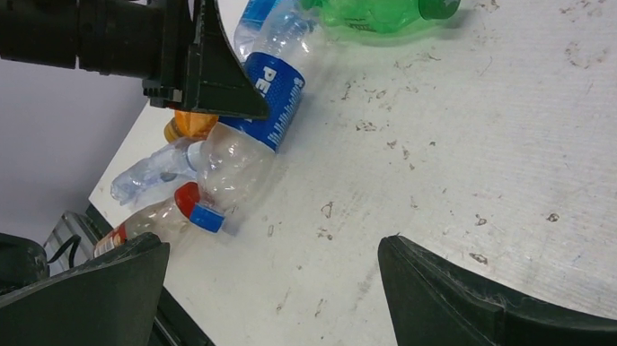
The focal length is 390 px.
> If the gripper swept sideways toward the green bottle @ [374, 5], which of its sides, right or left, would the gripper reach first, as seen from the camera?
left
> If an object at the centre and the cap @ [432, 2] were listed from right to left, would the cap @ [432, 2] be listed after or before the centre object?
before
